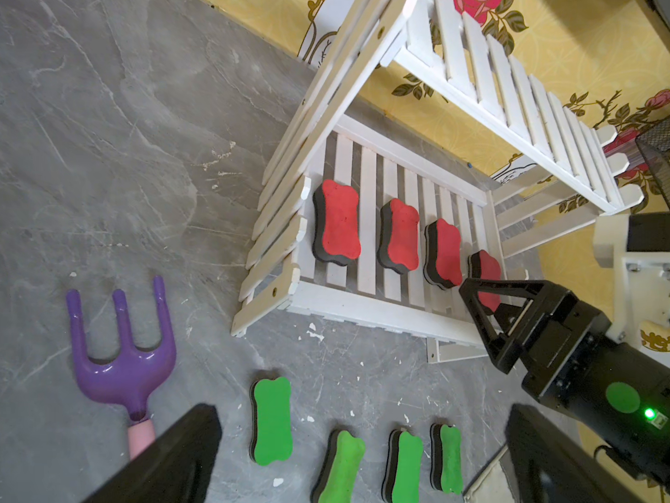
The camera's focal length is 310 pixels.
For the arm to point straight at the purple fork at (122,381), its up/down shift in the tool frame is 12.7 cm down.
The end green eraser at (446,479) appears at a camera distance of 39.0 cm.
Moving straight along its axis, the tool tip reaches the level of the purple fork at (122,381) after 12.5 cm.
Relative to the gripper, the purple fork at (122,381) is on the left.
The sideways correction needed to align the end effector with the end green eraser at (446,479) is 11.2 cm right.
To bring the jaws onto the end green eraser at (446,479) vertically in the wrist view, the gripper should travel 33.3 cm down.
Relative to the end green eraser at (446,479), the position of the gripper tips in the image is higher.
